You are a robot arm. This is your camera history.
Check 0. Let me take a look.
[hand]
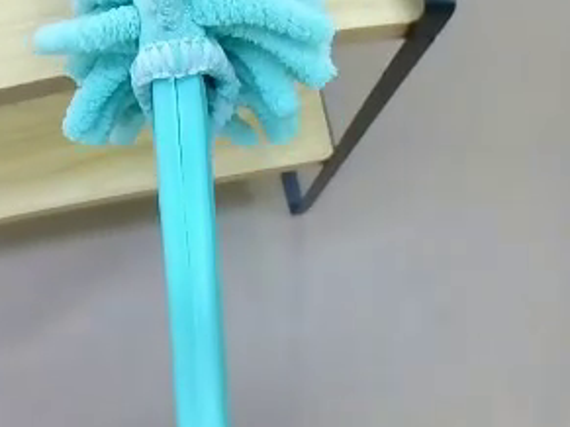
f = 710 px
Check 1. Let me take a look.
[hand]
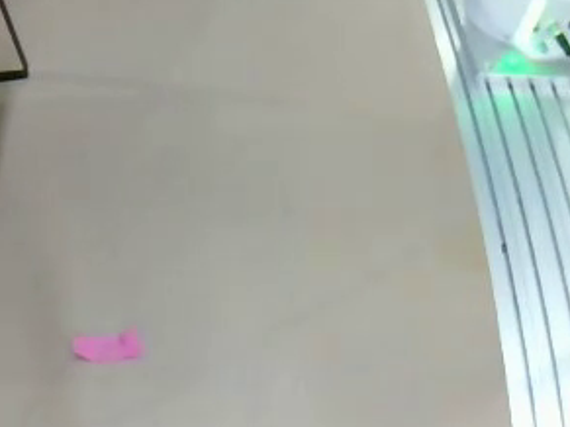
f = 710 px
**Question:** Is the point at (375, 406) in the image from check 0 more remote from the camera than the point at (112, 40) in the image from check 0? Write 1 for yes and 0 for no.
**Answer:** 1

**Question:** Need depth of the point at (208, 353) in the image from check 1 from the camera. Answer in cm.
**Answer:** 50.3

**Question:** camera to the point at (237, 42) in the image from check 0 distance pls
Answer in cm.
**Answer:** 13.1

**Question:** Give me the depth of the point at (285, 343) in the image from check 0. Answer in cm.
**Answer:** 54.8

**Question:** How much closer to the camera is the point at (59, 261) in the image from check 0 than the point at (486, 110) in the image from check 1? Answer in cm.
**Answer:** 28.9

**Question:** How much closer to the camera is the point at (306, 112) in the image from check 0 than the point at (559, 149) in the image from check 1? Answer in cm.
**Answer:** 38.7

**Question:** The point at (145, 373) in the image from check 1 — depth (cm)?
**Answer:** 49.1

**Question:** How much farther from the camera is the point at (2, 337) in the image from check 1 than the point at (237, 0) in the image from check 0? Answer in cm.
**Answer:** 38.0

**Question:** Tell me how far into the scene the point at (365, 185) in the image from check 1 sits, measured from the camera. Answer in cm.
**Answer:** 58.8

